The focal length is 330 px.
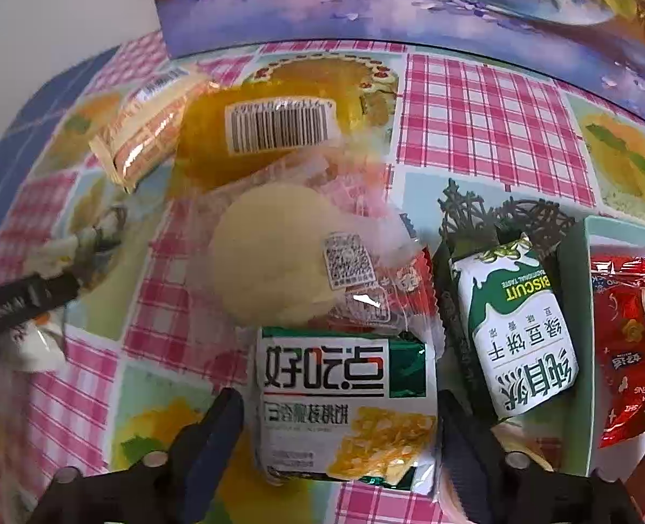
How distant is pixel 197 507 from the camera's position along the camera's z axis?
6.1 centimetres

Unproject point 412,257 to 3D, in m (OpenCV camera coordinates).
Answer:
(0.033, -0.002, 0.118)

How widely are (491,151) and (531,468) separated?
0.16 metres

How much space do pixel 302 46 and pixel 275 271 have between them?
0.22 metres

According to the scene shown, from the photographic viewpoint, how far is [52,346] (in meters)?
0.14

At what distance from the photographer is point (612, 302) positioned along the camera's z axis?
0.10 m

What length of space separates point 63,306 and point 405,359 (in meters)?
0.19

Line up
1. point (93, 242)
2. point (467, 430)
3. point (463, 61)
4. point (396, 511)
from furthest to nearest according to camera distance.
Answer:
point (463, 61) → point (93, 242) → point (396, 511) → point (467, 430)

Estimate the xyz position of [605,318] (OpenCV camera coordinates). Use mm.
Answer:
(117, 19, 99)

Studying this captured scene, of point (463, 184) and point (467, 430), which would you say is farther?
point (463, 184)

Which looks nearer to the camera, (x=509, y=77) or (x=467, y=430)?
(x=467, y=430)

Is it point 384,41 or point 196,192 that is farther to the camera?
point 384,41

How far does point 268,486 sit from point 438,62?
28.1 centimetres

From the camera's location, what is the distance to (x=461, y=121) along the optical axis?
176mm

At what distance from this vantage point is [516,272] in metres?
0.11

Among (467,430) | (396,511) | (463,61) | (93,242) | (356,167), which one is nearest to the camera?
(467,430)

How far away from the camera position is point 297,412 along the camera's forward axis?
0.10 m

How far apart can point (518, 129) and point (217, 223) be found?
0.18 meters

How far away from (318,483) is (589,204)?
20.1 cm

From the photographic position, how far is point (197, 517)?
6.0cm

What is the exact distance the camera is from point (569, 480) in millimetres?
53

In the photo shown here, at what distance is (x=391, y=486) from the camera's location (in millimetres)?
92

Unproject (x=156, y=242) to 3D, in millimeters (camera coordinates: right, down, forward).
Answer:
(-93, -13, 170)
